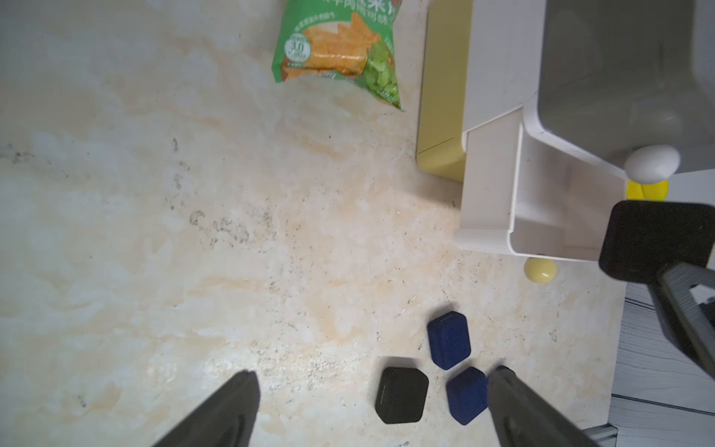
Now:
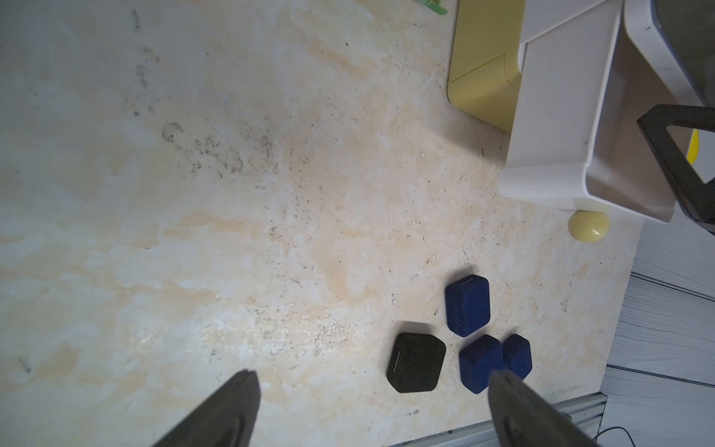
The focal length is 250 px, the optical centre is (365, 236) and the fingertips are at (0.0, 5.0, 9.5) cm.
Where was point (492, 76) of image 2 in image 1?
[447, 152]
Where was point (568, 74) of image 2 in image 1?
[495, 160]
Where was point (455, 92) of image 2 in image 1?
[421, 162]
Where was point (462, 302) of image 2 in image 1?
[441, 337]
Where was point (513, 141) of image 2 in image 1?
[462, 206]
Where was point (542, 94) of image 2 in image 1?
[479, 172]
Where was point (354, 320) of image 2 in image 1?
[343, 357]
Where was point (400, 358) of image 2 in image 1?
[386, 391]
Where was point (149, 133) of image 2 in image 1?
[180, 220]
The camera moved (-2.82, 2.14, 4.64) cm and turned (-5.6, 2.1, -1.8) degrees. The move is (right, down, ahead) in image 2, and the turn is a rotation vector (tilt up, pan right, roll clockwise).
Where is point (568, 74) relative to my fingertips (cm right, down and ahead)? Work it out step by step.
In image 1: (495, 160)
Lens distortion: small
With the camera's turn undone = (495, 160) rotated by (5.6, -2.1, 1.8) degrees = (491, 138)
Disparity in x = 491 - 568 = -77 px
Pixels from centre = 491 - 365 = 126 px
Depth = (focal length * move right - pixels from centre * move ahead) / disparity = (250 * (-2.82) - 126 * 4.64) / (-77) = (-705 - 584.64) / (-77) = -1289.64 / (-77) = 16.7 cm
Right of the camera: about 13.5 cm
Down from the camera: about -10.2 cm
From the fingertips = (right, down, depth) - fingertips = (13.5, -10.2, 16.7) - (0.0, 5.0, 9.5) = (13.5, -15.2, 7.2) cm
Would the fingertips close on that exact spot? no
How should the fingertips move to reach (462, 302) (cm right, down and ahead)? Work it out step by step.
In image 1: (441, 337)
Lens distortion: small
With the camera's turn undone = (441, 337) rotated by (5.6, -2.1, 1.8) degrees = (426, 311)
Disparity in x = 426 - 462 = -36 px
Pixels from centre = 426 - 365 = 61 px
Depth = (focal length * move right - pixels from centre * move ahead) / disparity = (250 * (-2.82) - 61 * 4.64) / (-36) = (-705 - 283.04) / (-36) = -988.04 / (-36) = 27.4 cm
Right of the camera: about 10.6 cm
Down from the camera: about 6.7 cm
From the fingertips = (right, down, depth) - fingertips = (10.6, 6.7, 27.4) - (0.0, 5.0, 9.5) = (10.6, 1.7, 17.9) cm
Would the fingertips close on that exact spot? no
